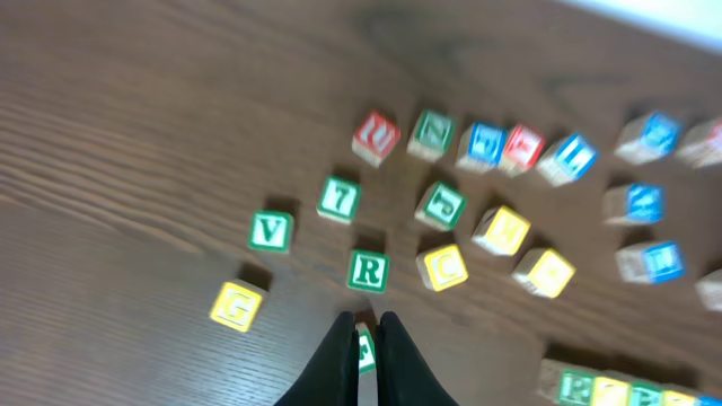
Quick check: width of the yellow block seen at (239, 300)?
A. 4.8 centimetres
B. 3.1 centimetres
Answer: B.
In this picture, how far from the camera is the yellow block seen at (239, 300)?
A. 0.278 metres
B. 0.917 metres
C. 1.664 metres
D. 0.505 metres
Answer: A.
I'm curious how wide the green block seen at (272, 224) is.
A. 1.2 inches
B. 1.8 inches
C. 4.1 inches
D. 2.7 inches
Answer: A.
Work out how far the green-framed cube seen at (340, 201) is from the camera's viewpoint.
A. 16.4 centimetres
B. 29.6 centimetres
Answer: B.
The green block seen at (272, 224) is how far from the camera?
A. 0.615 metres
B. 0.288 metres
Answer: B.
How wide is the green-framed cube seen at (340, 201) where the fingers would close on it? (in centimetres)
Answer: 3.1 centimetres.
